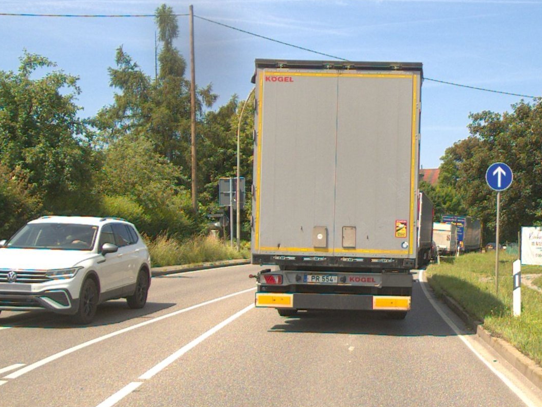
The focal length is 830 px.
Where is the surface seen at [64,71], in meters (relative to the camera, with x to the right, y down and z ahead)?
(-6.18, -3.78, 26.00)

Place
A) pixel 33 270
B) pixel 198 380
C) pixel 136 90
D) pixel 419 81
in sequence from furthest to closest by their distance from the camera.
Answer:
1. pixel 136 90
2. pixel 33 270
3. pixel 419 81
4. pixel 198 380

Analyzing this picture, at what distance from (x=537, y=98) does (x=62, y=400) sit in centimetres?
3870

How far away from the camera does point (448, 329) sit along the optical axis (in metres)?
13.4

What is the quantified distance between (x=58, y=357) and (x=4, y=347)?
1.33 metres

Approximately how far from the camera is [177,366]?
9.50 meters

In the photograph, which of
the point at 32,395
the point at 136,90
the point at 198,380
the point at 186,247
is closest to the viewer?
the point at 32,395

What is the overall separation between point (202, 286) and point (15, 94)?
7.80 metres

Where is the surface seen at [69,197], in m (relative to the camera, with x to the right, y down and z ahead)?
(-6.10, -0.17, 26.16)

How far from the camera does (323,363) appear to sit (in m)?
9.73

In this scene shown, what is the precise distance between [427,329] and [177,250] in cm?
2218

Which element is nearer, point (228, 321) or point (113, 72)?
point (228, 321)

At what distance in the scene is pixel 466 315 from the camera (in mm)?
14845

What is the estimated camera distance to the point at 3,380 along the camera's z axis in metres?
8.60

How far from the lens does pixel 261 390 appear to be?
814cm

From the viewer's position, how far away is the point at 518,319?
42.0 ft

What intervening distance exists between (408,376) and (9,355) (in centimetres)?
480

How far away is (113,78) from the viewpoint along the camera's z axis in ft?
165

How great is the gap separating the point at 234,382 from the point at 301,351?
233 centimetres

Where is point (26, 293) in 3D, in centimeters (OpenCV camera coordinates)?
(-392, 137, 1384)

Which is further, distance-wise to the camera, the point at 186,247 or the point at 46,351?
the point at 186,247

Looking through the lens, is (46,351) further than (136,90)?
No

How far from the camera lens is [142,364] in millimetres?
9710
